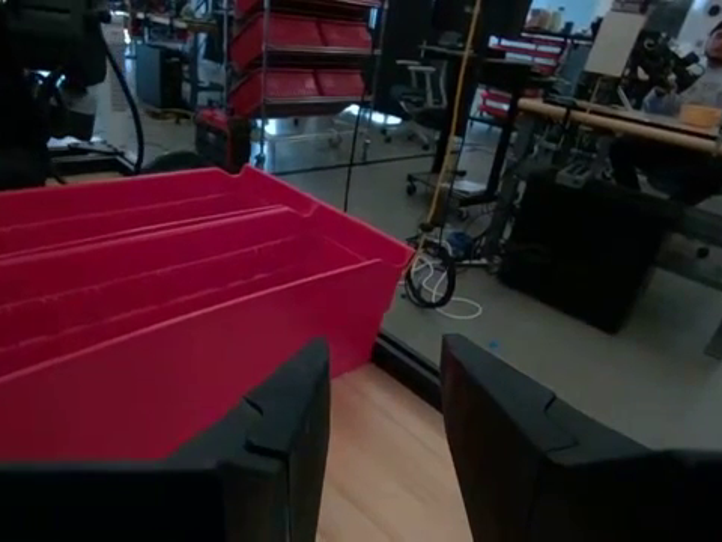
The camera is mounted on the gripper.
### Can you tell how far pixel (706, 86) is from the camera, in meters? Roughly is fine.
2.58 meters.

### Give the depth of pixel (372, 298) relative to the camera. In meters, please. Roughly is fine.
0.34 meters.

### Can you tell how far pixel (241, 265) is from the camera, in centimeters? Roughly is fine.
36 centimeters.

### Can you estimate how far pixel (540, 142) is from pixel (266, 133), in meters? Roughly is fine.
1.97 meters.

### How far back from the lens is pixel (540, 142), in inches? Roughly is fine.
113 inches.

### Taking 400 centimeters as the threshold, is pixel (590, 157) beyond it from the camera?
No.

